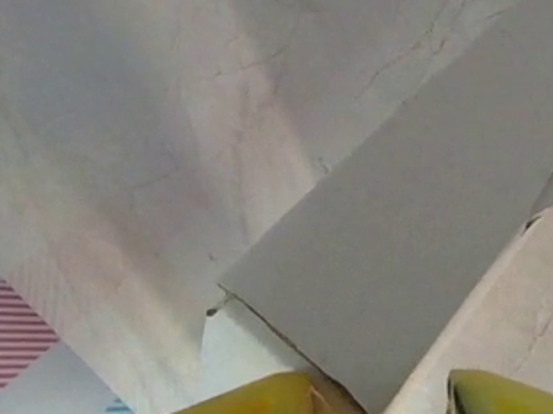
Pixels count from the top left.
What distance separates the spot at x=160, y=203 from the camera? I need it in mm. Tell me briefly. The depth is 399 mm.
Which object, the spot at x=246, y=244 or the spot at x=368, y=413, has more distance to the camera? Tell me briefly. It's the spot at x=246, y=244.
490 mm — is the spot at x=379, y=61 closer than that to the camera? Yes.
I'm trying to figure out if the spot at x=372, y=407 or the spot at x=109, y=393 is closer to the camera. Which? Tell me briefly. The spot at x=372, y=407, I think.
